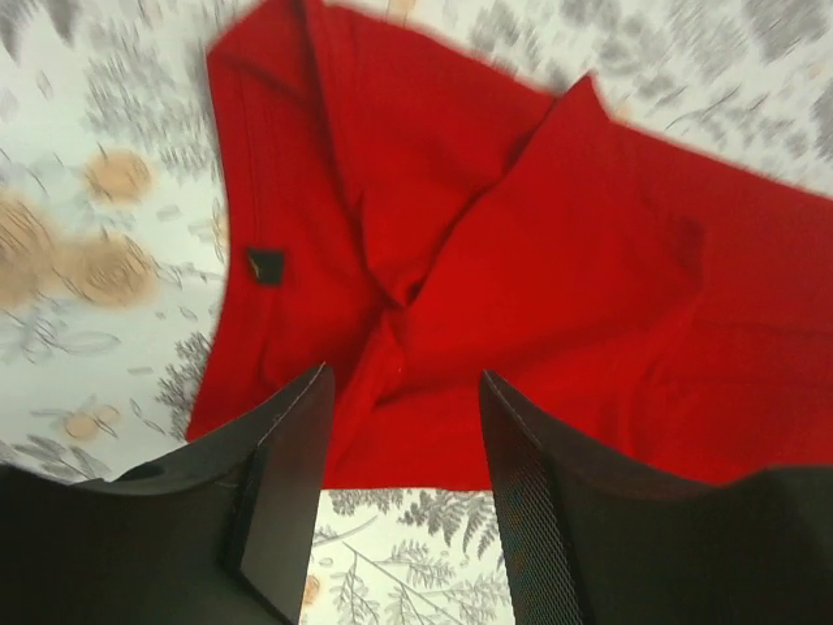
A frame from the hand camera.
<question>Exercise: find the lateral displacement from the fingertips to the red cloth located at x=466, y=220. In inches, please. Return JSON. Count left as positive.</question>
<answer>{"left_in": -1.2}</answer>
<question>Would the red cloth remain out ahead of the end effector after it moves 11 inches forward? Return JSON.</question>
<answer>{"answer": false}</answer>
